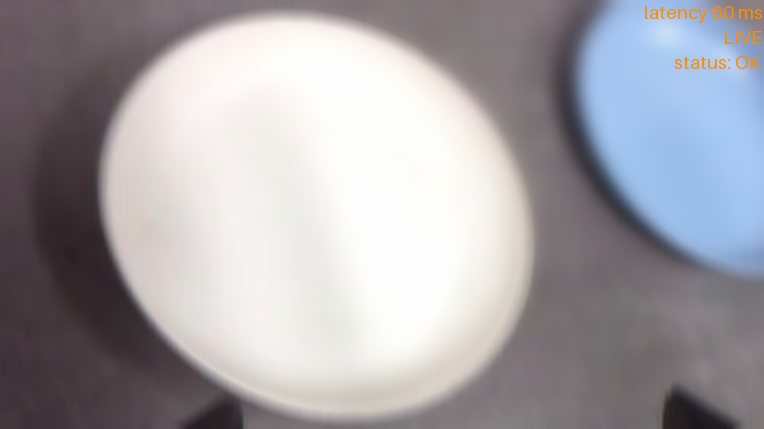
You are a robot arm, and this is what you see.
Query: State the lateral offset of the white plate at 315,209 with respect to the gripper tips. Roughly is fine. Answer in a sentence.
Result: The side-to-side move that centers the gripper on the white plate at 315,209 is 7 centimeters to the left.
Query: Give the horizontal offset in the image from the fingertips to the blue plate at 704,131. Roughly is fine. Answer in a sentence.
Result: The off-center distance of the blue plate at 704,131 from the gripper centerline is 17 centimeters to the right.
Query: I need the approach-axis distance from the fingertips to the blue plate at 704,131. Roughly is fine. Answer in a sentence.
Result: Depth-wise, along the approach, the blue plate at 704,131 lies in front of the fingers by 38 centimeters.
